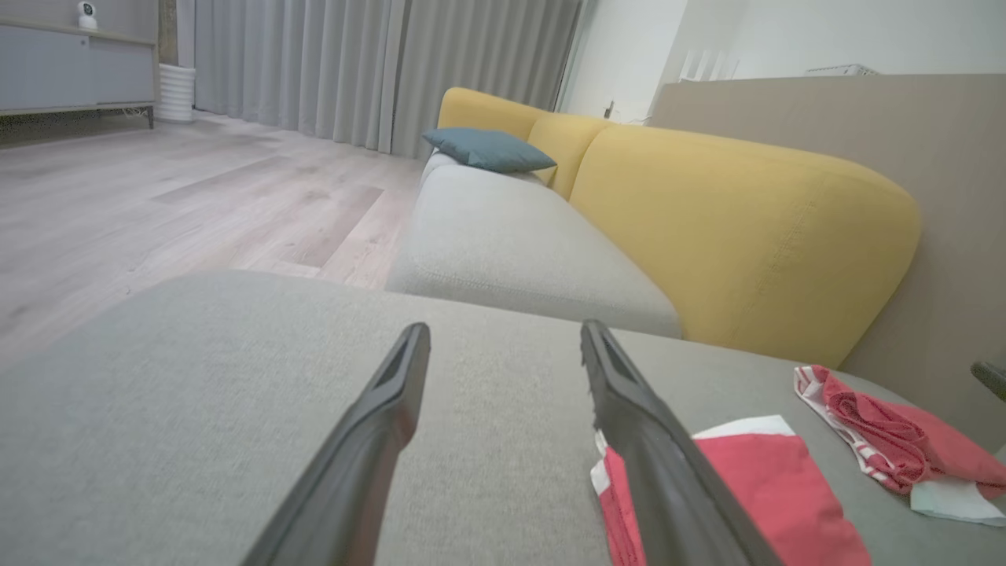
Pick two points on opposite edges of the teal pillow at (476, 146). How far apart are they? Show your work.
Actual size: about 65.6 cm
Edges: (423, 134), (556, 165)
Apparent size = sqrt((556 - 423)^2 + (165 - 134)^2) = 137 px
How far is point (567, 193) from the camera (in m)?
1.699
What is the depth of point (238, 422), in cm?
24.4
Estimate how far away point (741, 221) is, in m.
0.700
